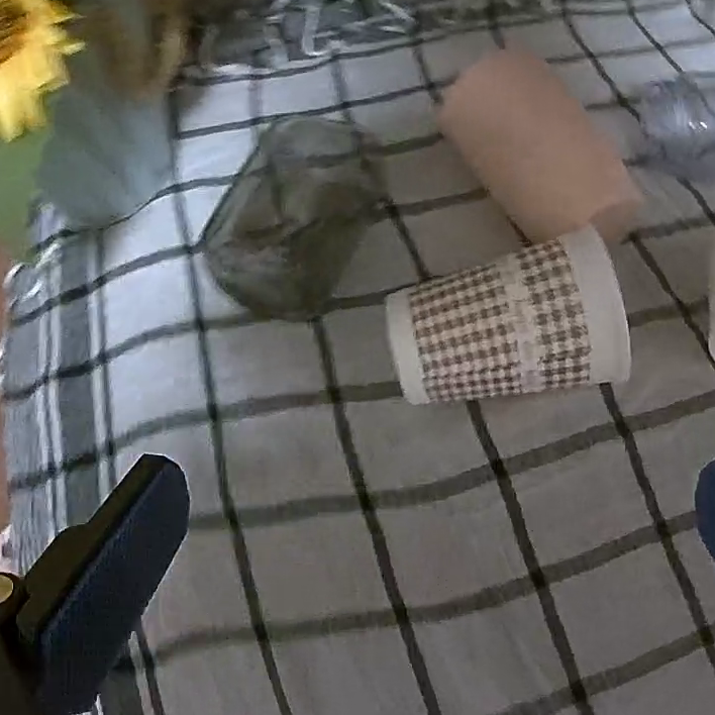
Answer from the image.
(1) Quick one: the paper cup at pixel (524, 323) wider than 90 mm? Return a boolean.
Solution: False
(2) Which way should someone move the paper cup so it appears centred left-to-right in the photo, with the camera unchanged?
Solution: Left.
